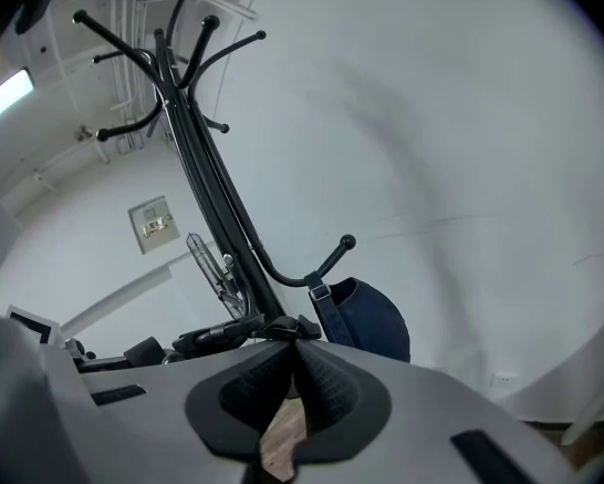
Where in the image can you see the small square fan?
Small square fan not found
From the spot at pixel [154, 325], how far is the spot at pixel [154, 193]? Give it in cm. A rough figure will do. Write numbers in words.
One hundred fifty-seven centimetres
I'd like the distance from the camera to the hook located at [347, 239]. Give it in cm. A rough figure will do. Write numbers in words.
Twenty-two centimetres
Is it the case that the spot at pixel [414, 191] lies farther from the camera than the spot at pixel [205, 202]?
Yes
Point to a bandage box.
Bandage box not visible
Can you tell me whether the coat rack located at [227, 214] or the spot at pixel [184, 183] is closer to the camera?
The coat rack located at [227, 214]
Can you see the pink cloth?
No
